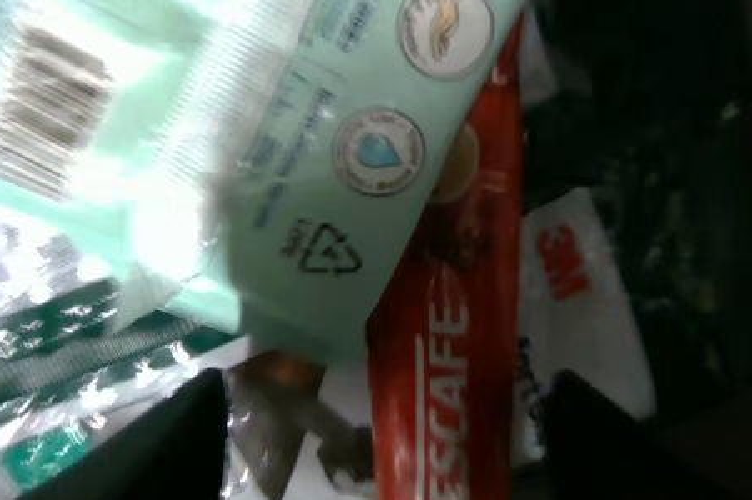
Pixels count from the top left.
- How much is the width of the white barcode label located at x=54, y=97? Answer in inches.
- I'd say 0.5 in.
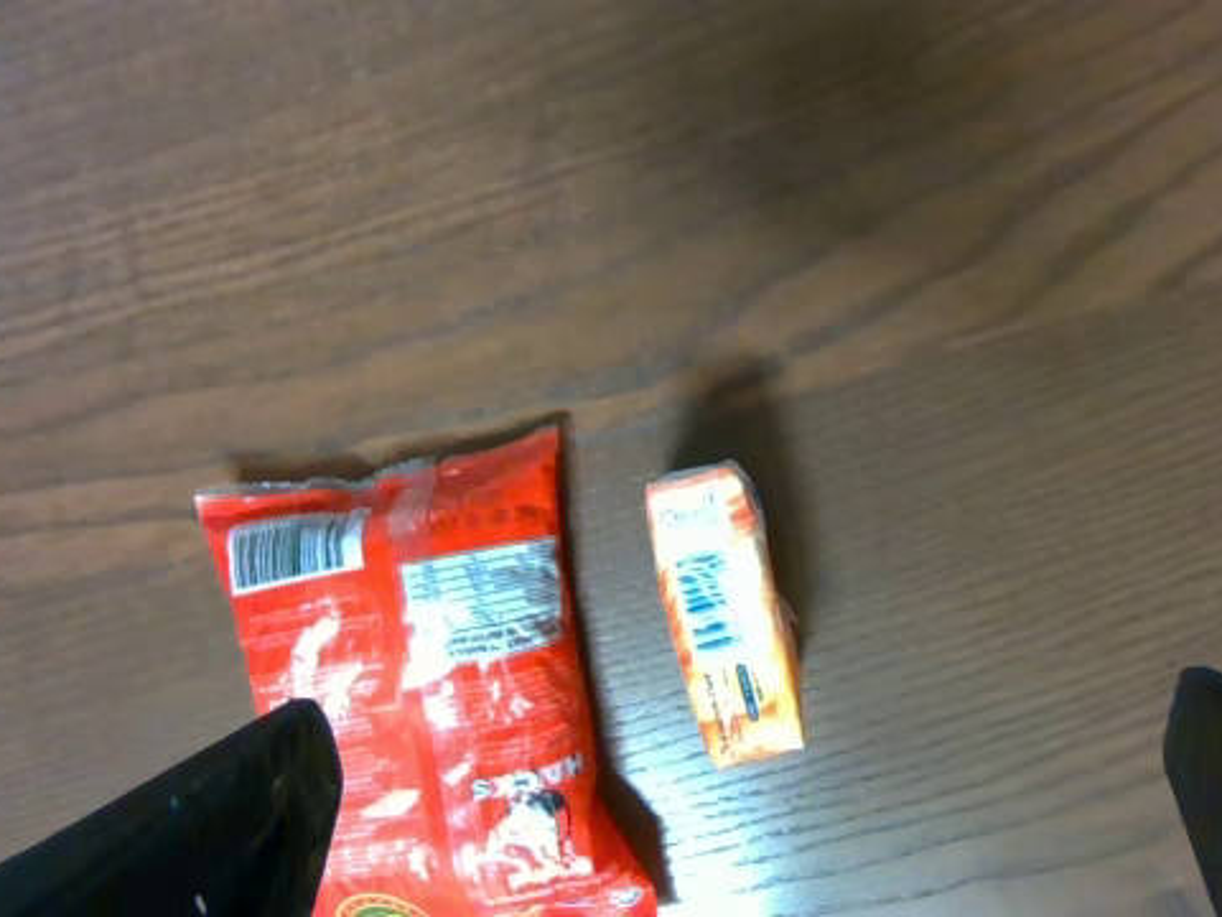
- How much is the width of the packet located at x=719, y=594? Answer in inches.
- I'd say 1.1 in.
